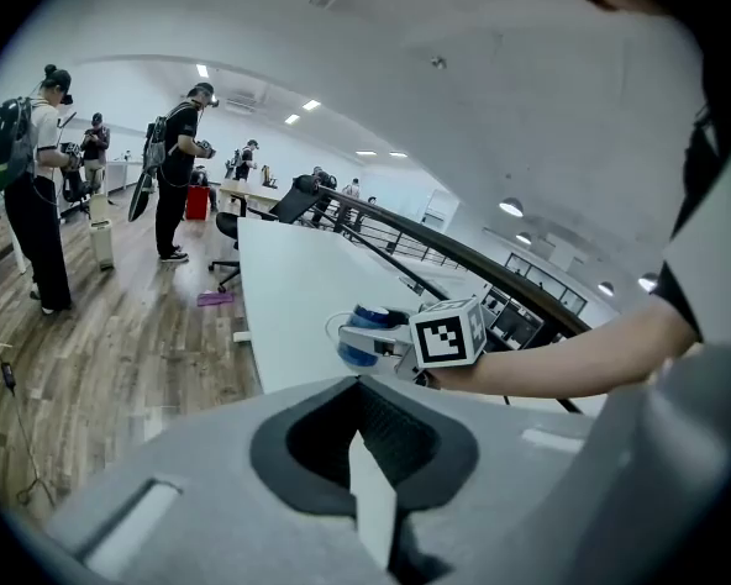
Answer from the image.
Operator: Can you tell how far the cup @ (359, 356) is from the camera? Measure in centimeters. Format: JSON
Robot: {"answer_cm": 31.3}
Operator: Tell which is farther away: the spot at pixel (200, 289) or the spot at pixel (304, 273). Format: JSON
Robot: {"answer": "spot at pixel (200, 289)"}
Operator: What's the depth to the spot at pixel (204, 279)? Measure in centimeters. Format: JSON
Robot: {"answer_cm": 134.7}
Operator: How far into the scene is the spot at pixel (311, 314), counting from the camera? Measure in centimeters. Format: JSON
Robot: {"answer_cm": 39.8}
Operator: From the camera, how far is the spot at pixel (194, 200)? Measure in centimeters. Format: JSON
Robot: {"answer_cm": 212.7}
